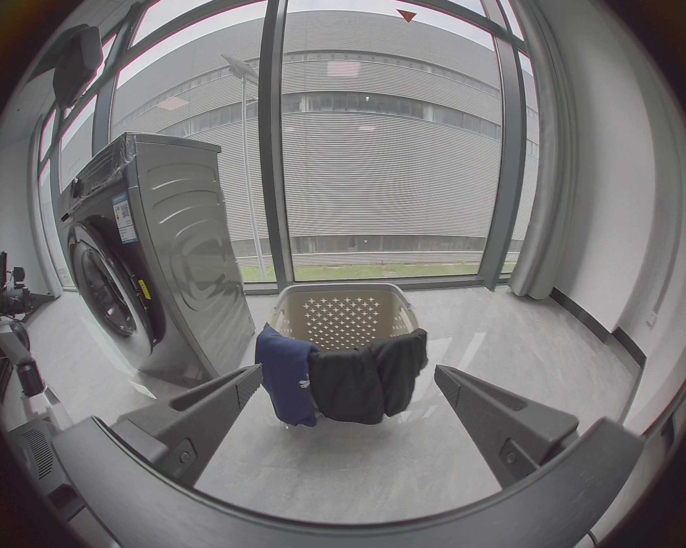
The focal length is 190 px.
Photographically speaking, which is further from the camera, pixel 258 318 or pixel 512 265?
pixel 512 265

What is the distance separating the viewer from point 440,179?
3.238 feet

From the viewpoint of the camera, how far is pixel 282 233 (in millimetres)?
968

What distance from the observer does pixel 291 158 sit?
89.1 cm

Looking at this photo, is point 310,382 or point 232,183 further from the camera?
point 232,183

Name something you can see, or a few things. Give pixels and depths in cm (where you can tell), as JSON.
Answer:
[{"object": "curtain", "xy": [542, 214]}, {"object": "basket", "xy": [343, 310], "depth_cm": 63.7}]

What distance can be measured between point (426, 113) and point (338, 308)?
1.158 meters

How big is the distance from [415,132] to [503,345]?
1232 mm

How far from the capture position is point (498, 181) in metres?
0.985

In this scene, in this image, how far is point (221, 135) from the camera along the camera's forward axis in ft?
2.476

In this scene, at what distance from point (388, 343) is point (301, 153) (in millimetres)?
995

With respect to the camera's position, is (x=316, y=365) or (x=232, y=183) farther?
(x=232, y=183)

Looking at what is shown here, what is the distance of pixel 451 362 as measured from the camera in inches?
27.08

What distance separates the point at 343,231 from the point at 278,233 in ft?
1.268

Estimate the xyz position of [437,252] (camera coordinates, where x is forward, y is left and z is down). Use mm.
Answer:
(1212, -659, -148)

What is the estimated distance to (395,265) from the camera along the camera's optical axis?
4.050 feet

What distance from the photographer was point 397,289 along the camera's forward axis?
0.569 meters

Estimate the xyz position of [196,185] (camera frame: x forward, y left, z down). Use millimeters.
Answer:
(434, 437, -263)
